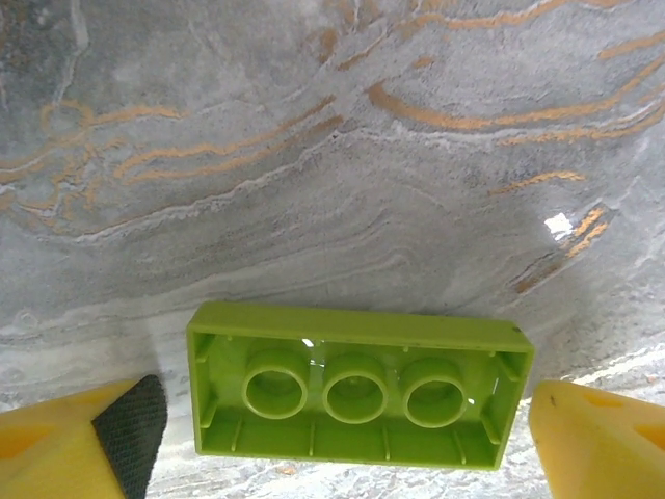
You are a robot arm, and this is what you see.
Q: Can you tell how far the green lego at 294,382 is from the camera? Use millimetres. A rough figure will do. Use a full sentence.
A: The green lego at 294,382 appears at a camera distance of 85 millimetres.
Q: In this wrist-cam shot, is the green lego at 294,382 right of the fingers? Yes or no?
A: no
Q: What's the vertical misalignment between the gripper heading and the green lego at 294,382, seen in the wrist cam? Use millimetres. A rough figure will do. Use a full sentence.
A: In the gripper's frame, the green lego at 294,382 sits relative to its pointing line, up or down, at 10 millimetres up.
